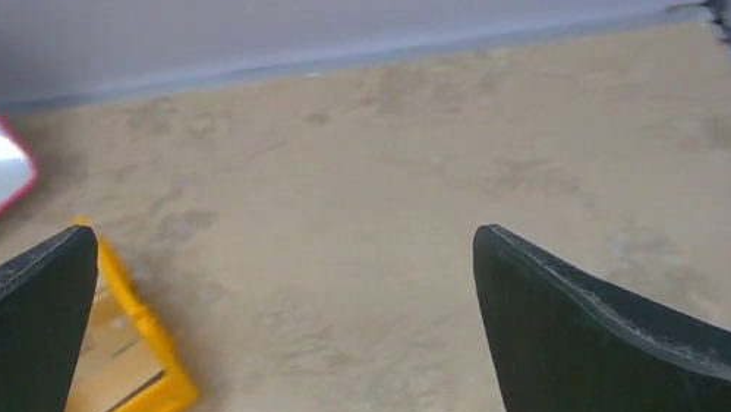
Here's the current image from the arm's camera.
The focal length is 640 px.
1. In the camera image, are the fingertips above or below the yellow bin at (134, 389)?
above
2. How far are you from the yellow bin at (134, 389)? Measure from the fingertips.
~41.9 centimeters
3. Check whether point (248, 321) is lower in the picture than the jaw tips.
yes
